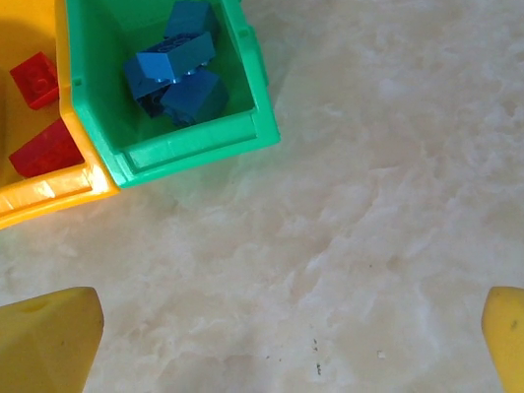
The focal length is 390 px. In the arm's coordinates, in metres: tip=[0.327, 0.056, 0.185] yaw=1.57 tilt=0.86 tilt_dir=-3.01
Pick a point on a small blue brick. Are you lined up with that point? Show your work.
Small blue brick: pixel (190, 16)
Spot straight below the gripper: (332, 317)
Gap right in the image: about -0.104 m
Gap up in the image: about 0.231 m
Image right, in the arm's axes = (cos(yaw), sin(yaw)) = (cos(1.57), sin(1.57)) = (0.001, 1.000)
Image up, in the arm's axes = (-sin(yaw), cos(yaw)) = (-1.000, 0.001)
Move = gap right * image right + gap up * image up = -0.104 * (0.001, 1.000) + 0.231 * (-1.000, 0.001) = (-0.231, -0.104) m
New position = tip + move = (0.327, 0.056) + (-0.231, -0.104) = (0.096, -0.048) m
Length of the move = sqrt((-0.231)^2 + (-0.104)^2) = 0.253 m
Lined up (within 0.02 m)? 0.253 >= 0.02, so no
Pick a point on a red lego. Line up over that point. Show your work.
Red lego: pixel (35, 77)
Spot straight below the gripper: (332, 317)
Gap right in the image: about -0.242 m
Gap up in the image: about 0.191 m
Image right, in the arm's axes = (cos(yaw), sin(yaw)) = (cos(1.57), sin(1.57)) = (0.001, 1.000)
Image up, in the arm's axes = (-sin(yaw), cos(yaw)) = (-1.000, 0.001)
Move = gap right * image right + gap up * image up = -0.242 * (0.001, 1.000) + 0.191 * (-1.000, 0.001) = (-0.191, -0.242) m
New position = tip + move = (0.327, 0.056) + (-0.191, -0.242) = (0.136, -0.186) m
Length of the move = sqrt((-0.191)^2 + (-0.242)^2) = 0.308 m
Lined up to begin with (within 0.02 m)? 0.308 >= 0.02, so no
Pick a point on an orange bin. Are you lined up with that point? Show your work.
Orange bin: pixel (20, 13)
Spot straight below the gripper: (332, 317)
Gap right in the image: about -0.242 m
Gap up in the image: about 0.233 m
Image right, in the arm's axes = (cos(yaw), sin(yaw)) = (cos(1.57), sin(1.57)) = (0.001, 1.000)
Image up, in the arm's axes = (-sin(yaw), cos(yaw)) = (-1.000, 0.001)
Move = gap right * image right + gap up * image up = -0.242 * (0.001, 1.000) + 0.233 * (-1.000, 0.001) = (-0.233, -0.242) m
New position = tip + move = (0.327, 0.056) + (-0.233, -0.242) = (0.094, -0.186) m
Length of the move = sqrt((-0.233)^2 + (-0.242)^2) = 0.336 m
Lined up (within 0.02 m)? 0.336 >= 0.02, so no
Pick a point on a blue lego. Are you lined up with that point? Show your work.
Blue lego: pixel (197, 99)
Spot straight below the gripper: (332, 317)
Gap right in the image: about -0.091 m
Gap up in the image: about 0.151 m
Image right, in the arm's axes = (cos(yaw), sin(yaw)) = (cos(1.57), sin(1.57)) = (0.001, 1.000)
Image up, in the arm's axes = (-sin(yaw), cos(yaw)) = (-1.000, 0.001)
Move = gap right * image right + gap up * image up = -0.091 * (0.001, 1.000) + 0.151 * (-1.000, 0.001) = (-0.151, -0.091) m
New position = tip + move = (0.327, 0.056) + (-0.151, -0.091) = (0.176, -0.035) m
Length of the move = sqrt((-0.151)^2 + (-0.091)^2) = 0.176 m
Lined up (within 0.02 m)? 0.176 >= 0.02, so no
